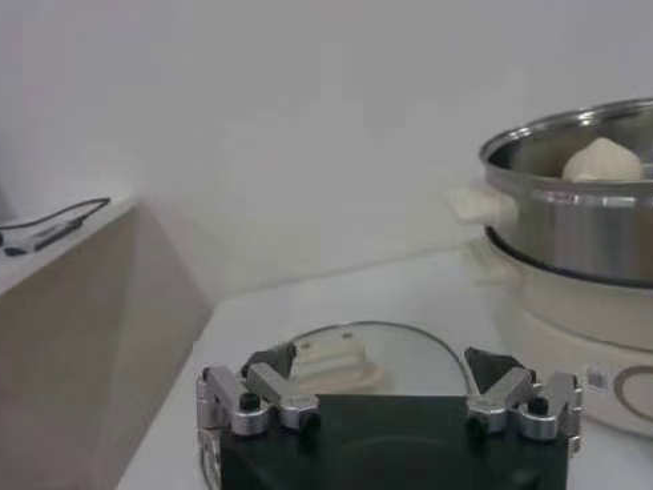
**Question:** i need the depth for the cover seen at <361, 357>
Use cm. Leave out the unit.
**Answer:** 44.0

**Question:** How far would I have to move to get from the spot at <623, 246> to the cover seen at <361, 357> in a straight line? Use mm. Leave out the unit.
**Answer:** 259

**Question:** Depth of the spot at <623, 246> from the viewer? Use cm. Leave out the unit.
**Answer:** 26.8

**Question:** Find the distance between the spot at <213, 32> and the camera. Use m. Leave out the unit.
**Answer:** 0.615

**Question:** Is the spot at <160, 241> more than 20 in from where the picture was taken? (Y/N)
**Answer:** Y

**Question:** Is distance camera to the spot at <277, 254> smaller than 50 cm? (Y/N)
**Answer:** N

